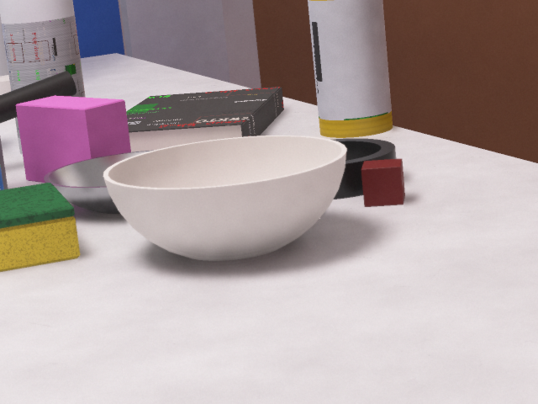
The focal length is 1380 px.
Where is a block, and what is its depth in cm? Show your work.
Location: (382, 183)
Endpoints: (381, 160), (384, 206)
Size in the image = √((384 - 381)² + (206 - 160)²) = 46 px
True size ≈ 3.1 cm
Depth = focal length · true size / size in the image = 1380 · 3.1 / 46 = 93.0 cm
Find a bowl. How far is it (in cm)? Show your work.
Location: (229, 208)
Endpoints: (119, 211), (339, 187)
Size in the image = √((339 - 119)² + (211 - 187)²) = 221 px
True size ≈ 13.1 cm
Depth = focal length · true size / size in the image = 1380 · 13.1 / 221 = 81.8 cm
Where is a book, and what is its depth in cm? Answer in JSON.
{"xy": [202, 117], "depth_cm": 120.4}
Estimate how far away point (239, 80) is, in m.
4.519
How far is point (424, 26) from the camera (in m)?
1.584
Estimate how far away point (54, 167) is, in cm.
109.1
